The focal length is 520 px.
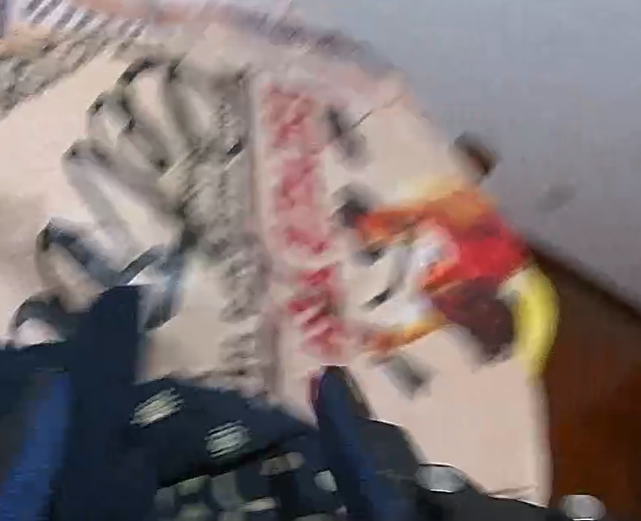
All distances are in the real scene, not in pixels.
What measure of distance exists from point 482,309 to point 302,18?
1.224 feet

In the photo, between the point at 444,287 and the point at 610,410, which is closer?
the point at 444,287

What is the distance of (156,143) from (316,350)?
141mm

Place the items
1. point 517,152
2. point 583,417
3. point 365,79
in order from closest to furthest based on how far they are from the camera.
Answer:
point 365,79, point 583,417, point 517,152

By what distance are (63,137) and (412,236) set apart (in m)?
0.228

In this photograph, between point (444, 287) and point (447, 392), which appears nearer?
point (447, 392)

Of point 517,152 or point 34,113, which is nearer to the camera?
point 34,113

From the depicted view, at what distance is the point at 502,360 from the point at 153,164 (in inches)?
9.61

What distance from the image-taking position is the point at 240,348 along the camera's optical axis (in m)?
0.219

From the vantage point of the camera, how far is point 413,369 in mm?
284

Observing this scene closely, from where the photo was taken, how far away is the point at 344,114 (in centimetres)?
40.9

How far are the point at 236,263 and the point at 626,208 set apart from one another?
5.657ft

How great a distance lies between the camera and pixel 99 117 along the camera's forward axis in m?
0.254

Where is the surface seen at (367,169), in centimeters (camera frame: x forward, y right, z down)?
(37.6, 3.6, -6.6)

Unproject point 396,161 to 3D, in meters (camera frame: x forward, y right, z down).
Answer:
(0.399, 0.061, -0.076)

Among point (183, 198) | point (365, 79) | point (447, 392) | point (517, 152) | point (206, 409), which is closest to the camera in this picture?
point (206, 409)

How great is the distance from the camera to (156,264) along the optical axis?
0.714ft

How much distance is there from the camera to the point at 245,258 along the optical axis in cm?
25.2

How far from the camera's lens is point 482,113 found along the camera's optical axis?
4.614 feet

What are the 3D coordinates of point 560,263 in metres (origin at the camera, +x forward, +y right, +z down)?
(1.725, 0.873, 0.019)

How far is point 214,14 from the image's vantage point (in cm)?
47.3

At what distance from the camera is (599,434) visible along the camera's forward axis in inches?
49.51

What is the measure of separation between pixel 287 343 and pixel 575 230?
1668 mm
